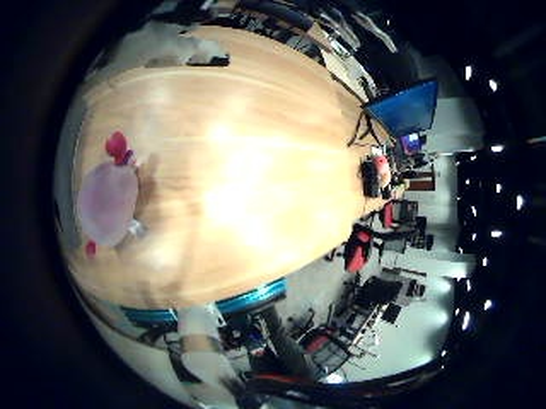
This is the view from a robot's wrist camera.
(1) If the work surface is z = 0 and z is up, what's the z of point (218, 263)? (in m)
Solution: 0.000
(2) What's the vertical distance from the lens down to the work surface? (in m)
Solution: 0.239
